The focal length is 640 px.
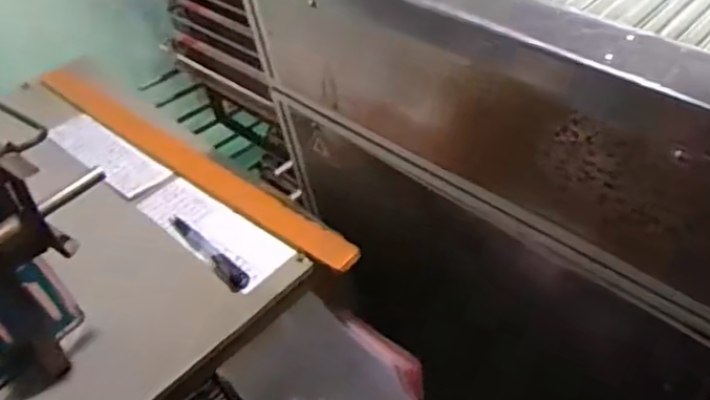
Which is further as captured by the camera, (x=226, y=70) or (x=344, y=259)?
(x=226, y=70)

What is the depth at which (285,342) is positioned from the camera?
33.73 inches

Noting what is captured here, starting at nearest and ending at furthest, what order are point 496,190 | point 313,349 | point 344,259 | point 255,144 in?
point 496,190 → point 344,259 → point 313,349 → point 255,144

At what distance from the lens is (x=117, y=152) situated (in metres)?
0.818

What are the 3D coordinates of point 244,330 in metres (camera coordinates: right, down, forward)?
(-0.099, 0.120, 0.622)

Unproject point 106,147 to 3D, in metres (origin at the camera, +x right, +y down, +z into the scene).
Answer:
(-0.296, -0.065, 0.831)

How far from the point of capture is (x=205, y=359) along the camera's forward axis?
60.0 centimetres

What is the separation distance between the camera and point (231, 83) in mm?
1184

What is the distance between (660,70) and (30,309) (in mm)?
536

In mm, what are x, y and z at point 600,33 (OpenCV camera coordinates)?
(173, -118, 425)

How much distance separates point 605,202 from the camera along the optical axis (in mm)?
458

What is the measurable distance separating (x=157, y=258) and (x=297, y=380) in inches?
9.16

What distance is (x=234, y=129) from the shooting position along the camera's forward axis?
1275mm

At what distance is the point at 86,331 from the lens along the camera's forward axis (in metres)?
0.646

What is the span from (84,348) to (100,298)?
19.4 cm

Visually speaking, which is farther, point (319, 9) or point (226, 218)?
point (226, 218)

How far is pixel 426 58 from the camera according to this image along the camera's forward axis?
1.719ft

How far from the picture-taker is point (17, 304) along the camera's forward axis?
1.921 feet

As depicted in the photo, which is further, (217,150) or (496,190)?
(217,150)

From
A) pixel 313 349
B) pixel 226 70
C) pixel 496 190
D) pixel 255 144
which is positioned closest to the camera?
pixel 496 190

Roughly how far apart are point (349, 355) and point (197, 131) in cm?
56.1

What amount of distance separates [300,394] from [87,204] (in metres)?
0.341

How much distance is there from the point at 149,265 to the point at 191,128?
417 millimetres
